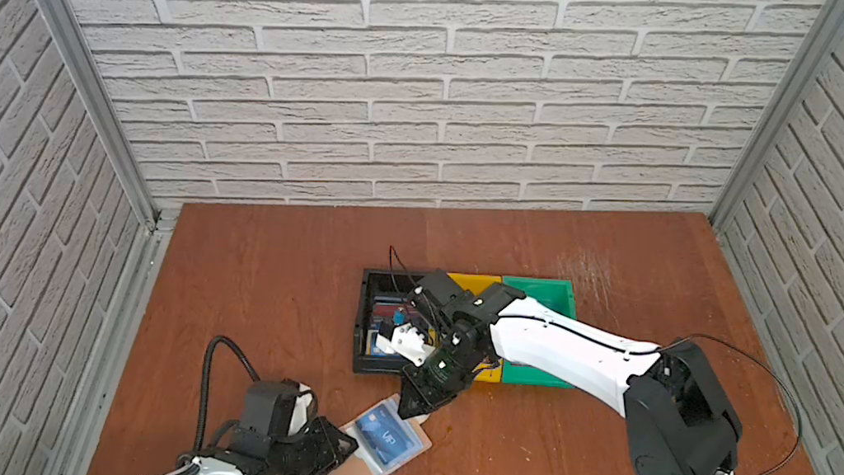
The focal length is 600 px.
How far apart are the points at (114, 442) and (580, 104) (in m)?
0.97
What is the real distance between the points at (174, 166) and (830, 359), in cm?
121.8
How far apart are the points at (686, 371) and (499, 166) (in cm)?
70.3
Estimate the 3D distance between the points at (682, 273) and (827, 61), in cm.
42.3
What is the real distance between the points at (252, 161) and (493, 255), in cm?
51.2
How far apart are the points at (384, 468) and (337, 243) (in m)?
0.48
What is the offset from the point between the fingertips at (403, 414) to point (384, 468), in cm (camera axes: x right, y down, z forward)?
-2.8, 8.4, 1.1
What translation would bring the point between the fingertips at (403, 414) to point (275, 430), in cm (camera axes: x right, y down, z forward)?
-15.6, -1.3, -14.4
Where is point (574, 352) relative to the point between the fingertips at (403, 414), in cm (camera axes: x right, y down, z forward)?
17.4, -12.8, -28.6
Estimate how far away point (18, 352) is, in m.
0.85
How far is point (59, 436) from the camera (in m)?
0.97
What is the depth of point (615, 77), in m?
1.05
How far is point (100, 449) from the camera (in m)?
0.92
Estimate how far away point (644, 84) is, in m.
1.07
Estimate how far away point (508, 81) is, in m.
1.06
